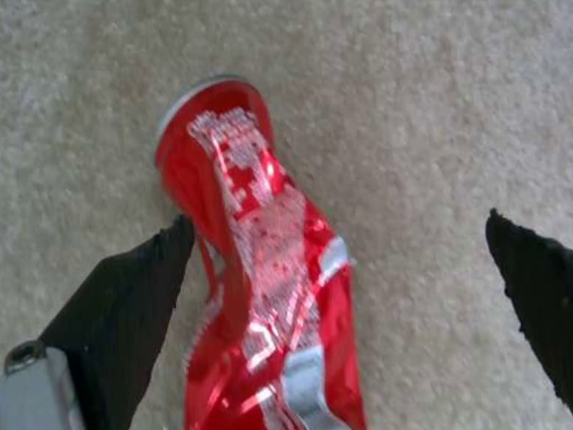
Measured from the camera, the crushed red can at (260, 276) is 12.8 centimeters away.
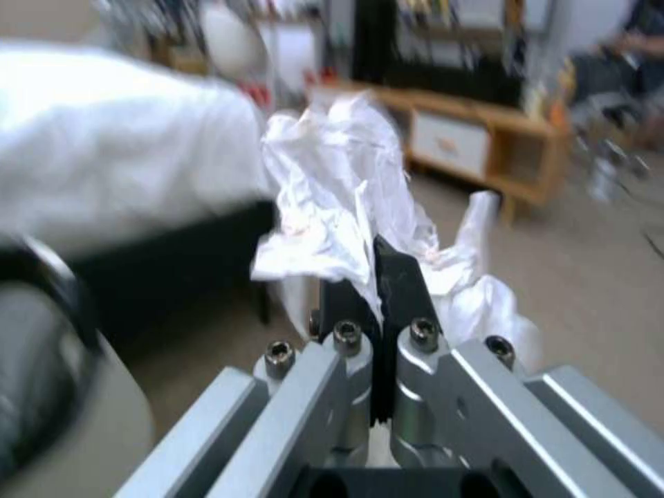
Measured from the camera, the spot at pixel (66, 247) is 61.5 centimeters away.
